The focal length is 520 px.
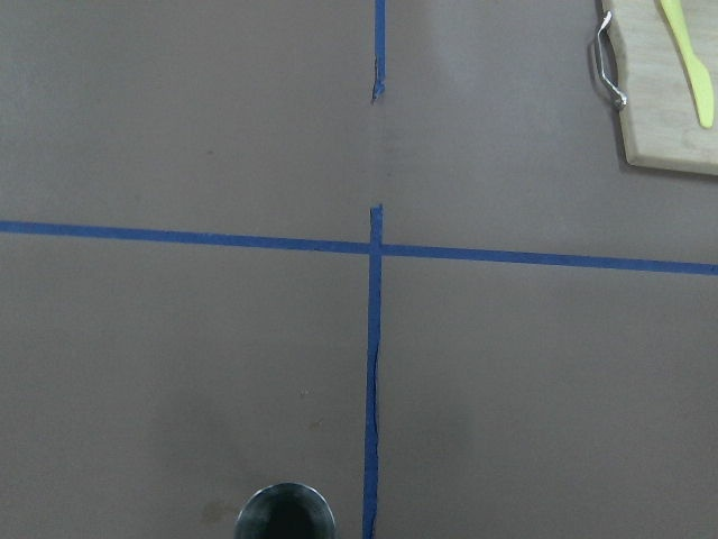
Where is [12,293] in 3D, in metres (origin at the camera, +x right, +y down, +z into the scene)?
(-0.258, 0.016, 0.388)

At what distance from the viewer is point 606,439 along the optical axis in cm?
38.8

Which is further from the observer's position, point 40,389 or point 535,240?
point 535,240

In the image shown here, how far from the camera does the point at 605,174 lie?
0.47 metres

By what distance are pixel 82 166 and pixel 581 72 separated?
465mm

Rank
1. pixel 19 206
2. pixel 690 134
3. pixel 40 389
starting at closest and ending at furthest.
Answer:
pixel 40 389
pixel 19 206
pixel 690 134

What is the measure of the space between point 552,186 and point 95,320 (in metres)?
0.39

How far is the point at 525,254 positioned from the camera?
1.430 feet

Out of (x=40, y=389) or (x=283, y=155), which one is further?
(x=283, y=155)

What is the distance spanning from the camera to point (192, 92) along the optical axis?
462 millimetres

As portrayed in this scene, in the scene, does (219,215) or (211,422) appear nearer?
(211,422)

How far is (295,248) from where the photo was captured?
1.376 ft

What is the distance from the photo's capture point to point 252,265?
411 millimetres

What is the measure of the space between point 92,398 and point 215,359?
0.09m

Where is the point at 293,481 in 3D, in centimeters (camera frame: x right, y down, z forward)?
(-4.6, 14.4, 35.9)

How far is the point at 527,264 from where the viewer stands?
0.43 metres

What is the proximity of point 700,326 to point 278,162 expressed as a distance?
1.233 ft

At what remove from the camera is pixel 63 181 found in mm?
422

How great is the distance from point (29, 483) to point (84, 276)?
0.15m

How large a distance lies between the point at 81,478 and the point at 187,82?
33.1cm

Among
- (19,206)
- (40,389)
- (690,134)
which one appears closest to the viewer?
(40,389)

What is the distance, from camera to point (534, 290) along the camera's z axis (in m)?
0.42

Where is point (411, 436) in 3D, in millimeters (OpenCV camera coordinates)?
(37, 118, 377)
